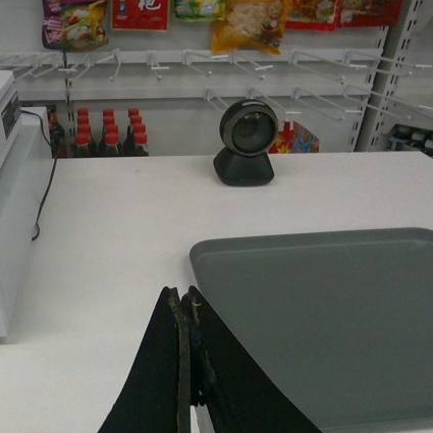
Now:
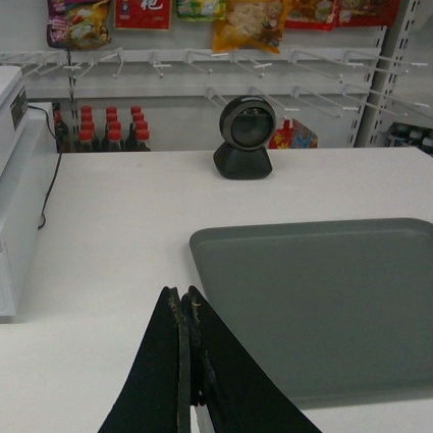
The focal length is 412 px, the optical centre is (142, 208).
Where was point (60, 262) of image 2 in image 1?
[55, 276]
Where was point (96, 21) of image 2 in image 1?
[92, 22]
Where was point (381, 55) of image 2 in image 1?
[383, 56]
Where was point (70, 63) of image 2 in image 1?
[66, 65]
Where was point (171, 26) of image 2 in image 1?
[169, 27]
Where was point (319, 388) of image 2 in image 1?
[328, 416]
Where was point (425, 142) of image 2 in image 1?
[427, 144]
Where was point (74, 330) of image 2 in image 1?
[69, 352]
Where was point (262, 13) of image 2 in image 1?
[262, 13]
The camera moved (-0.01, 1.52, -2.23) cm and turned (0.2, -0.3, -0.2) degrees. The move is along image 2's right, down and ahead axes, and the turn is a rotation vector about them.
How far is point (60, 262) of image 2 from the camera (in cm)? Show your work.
In image 1: (55, 276)
Lens distortion: small
Corrected for the turn = (55, 276) rotated by (-0.2, 0.3, 0.2) degrees = (57, 277)
Disparity in y = 277 - 262 = 15 px
Pixels from centre = 277 - 208 = 69 px
Depth = (focal length * move down - pixels from centre * move ahead) / disparity = (412 * 1.52 - 69 * (-2.23)) / 15 = (626.24 - (-153.87)) / 15 = 780.11 / 15 = 52.0 cm
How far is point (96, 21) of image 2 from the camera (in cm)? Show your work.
In image 1: (92, 22)
Lens distortion: small
Corrected for the turn = (92, 22) rotated by (-0.2, 0.3, 0.2) degrees = (95, 24)
Disparity in y = 24 - 21 = 3 px, too small to triangulate
Depth by eye: about 104.1 cm
